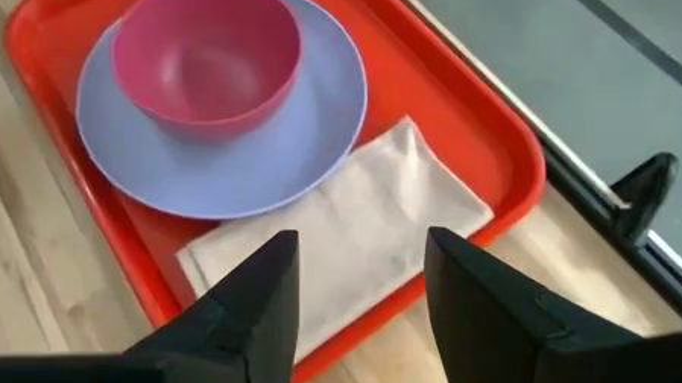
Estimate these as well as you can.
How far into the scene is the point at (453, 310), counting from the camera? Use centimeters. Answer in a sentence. Along the camera's viewing axis, the point at (453, 310) is 8.8 centimeters out.
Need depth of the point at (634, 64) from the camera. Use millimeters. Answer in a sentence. From the lens, the point at (634, 64) is about 1718 millimeters away.
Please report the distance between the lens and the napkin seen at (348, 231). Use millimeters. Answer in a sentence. In camera coordinates, the napkin seen at (348, 231) has a depth of 412 millimeters.
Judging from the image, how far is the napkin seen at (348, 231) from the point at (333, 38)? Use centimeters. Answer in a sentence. The estimated distance from the point at (333, 38) to the napkin seen at (348, 231) is 18.5 centimeters.
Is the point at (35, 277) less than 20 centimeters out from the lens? no
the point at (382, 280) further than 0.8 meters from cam no
